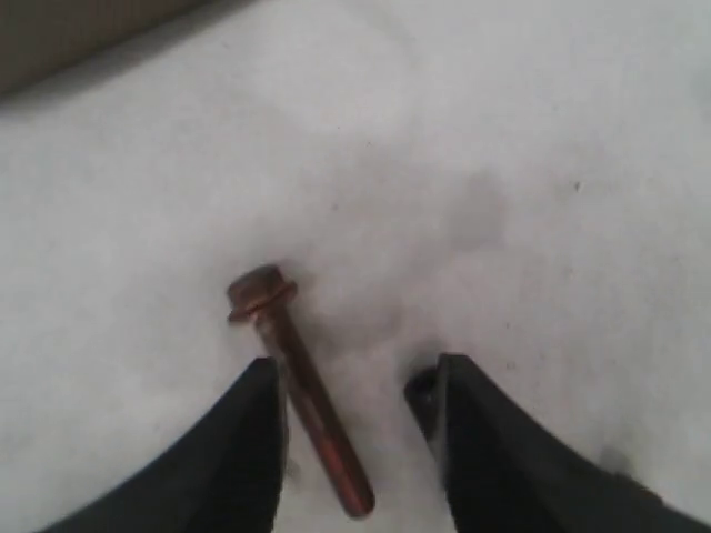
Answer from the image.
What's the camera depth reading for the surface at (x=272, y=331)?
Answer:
15.1 centimeters
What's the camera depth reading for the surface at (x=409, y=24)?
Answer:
18.9 centimeters
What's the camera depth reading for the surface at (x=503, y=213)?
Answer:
19.4 centimeters
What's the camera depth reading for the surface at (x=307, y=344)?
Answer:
17.1 centimeters
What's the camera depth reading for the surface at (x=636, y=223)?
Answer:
21.0 centimeters
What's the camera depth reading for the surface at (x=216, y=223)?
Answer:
16.7 centimeters
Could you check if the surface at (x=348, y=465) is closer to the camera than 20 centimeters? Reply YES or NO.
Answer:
YES
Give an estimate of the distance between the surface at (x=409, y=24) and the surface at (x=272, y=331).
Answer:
11.4 centimeters
